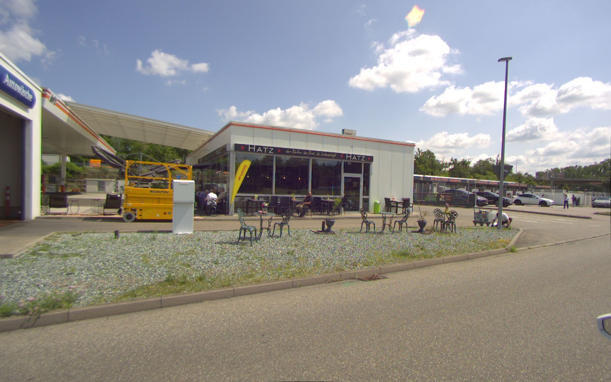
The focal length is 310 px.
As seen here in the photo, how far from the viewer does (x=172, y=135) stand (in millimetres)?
25094

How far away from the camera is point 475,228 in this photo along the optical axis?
13.1 m

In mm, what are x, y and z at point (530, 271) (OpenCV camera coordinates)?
(4605, 1559, 6484)

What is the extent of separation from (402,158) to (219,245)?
15756 millimetres

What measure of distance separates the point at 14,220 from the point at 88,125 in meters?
17.6

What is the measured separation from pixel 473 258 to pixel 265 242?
5257 millimetres

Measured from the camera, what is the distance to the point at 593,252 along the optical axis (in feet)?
28.7

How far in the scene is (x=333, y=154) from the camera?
58.2 ft

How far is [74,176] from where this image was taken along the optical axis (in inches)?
1770

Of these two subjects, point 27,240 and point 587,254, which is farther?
point 587,254

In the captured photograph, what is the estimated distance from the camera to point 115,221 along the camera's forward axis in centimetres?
1101

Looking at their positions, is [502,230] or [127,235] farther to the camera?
[502,230]

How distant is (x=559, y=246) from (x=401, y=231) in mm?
4626

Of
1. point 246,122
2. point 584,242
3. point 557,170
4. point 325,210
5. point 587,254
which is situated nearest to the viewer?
point 587,254

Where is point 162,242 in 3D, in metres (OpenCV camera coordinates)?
(-3.38, 1.10, 7.27)

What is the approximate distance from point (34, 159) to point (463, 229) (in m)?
16.0

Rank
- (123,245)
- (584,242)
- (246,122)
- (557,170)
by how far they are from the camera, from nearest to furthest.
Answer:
(123,245), (584,242), (246,122), (557,170)

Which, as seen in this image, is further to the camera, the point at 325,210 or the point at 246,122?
the point at 325,210

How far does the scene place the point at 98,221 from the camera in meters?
10.8

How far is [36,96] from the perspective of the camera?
36.2ft

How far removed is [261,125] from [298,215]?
4796 millimetres

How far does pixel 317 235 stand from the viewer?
30.3 ft

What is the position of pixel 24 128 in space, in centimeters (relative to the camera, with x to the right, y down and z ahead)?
(-937, -207, 1035)
